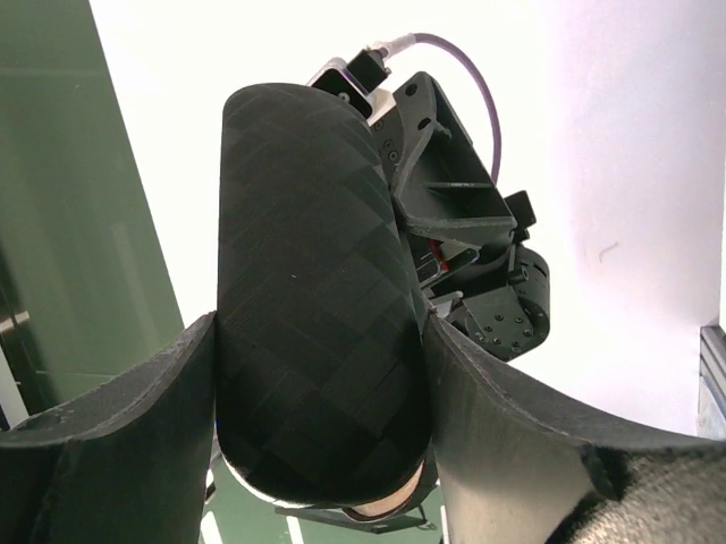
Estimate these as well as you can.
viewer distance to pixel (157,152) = 91.5 centimetres
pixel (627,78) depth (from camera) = 63.8 centimetres
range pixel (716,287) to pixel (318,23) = 67.9 centimetres
